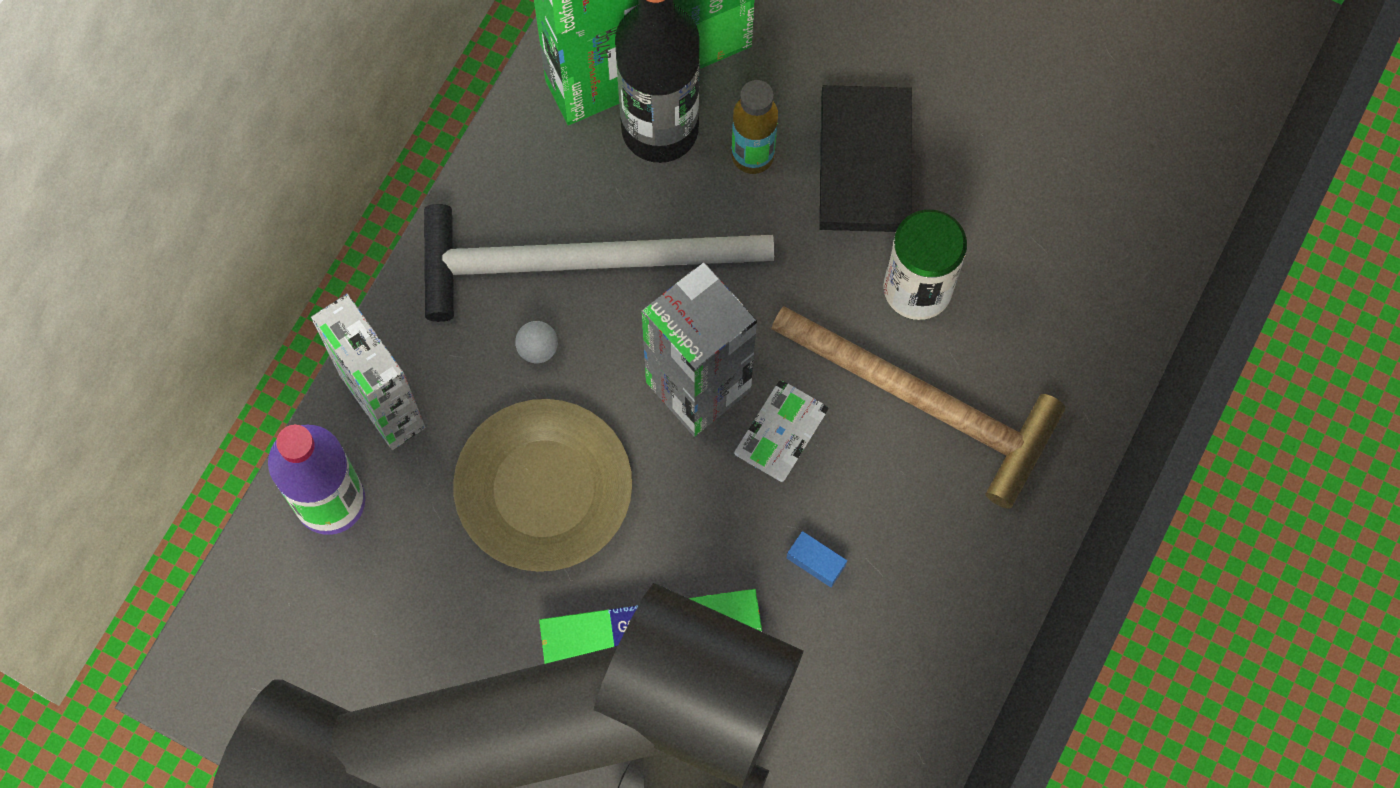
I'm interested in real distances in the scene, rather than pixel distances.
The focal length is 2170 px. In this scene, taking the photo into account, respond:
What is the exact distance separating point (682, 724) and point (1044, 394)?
2.510ft

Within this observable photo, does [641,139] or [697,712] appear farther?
[641,139]

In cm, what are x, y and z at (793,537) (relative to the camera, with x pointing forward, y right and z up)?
(200.0, 8.6, -13.2)

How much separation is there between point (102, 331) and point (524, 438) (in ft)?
2.002

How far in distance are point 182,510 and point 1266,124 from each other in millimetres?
1499

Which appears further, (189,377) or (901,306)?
(189,377)

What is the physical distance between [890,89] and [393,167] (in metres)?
1.089

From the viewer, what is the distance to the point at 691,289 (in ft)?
6.108

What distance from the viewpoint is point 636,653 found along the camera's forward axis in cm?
136.4

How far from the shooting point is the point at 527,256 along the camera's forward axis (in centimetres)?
205.6

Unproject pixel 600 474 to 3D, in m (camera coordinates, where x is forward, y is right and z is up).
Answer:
(2.010, -0.092, -0.075)

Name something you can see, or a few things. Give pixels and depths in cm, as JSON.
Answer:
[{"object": "hammer", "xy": [938, 404], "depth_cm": 201.4}, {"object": "box", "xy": [865, 158], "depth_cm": 209.2}]

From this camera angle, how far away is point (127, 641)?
2.810 m

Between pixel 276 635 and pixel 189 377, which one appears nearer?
pixel 276 635

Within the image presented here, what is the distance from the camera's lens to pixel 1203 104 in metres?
2.136

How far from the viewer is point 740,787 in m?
1.385

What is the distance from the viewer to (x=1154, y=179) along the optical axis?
211.1 cm

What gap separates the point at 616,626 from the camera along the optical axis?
1.931 metres
